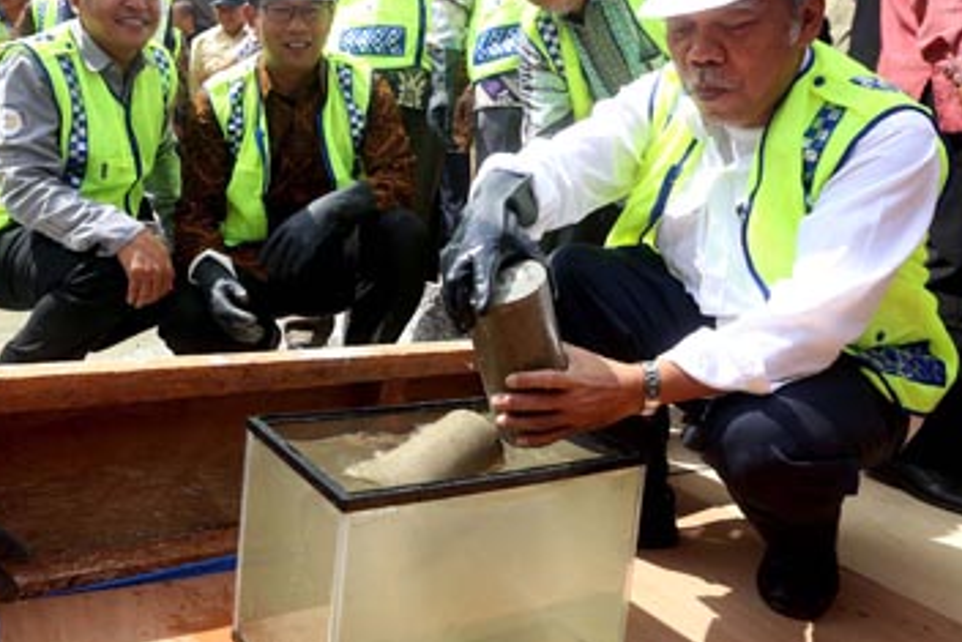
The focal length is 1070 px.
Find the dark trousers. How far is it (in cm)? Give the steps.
Position in the image: (736, 430)
Endpoints: (553, 255), (854, 490)
Span in the image = √((854 - 553)² + (490 - 255)²) = 382 px
Actual span ≈ 48.9 cm
Distance from the camera = focal length · actual span / span in the image = 1070 · 48.9 / 382 = 137.0 cm
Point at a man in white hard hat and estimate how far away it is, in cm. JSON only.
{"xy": [733, 241], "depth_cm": 149.4}
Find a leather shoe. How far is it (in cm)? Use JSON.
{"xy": [944, 490], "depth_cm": 183.9}
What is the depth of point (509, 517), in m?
1.148
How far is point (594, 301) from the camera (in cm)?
162.2
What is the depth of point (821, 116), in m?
1.394
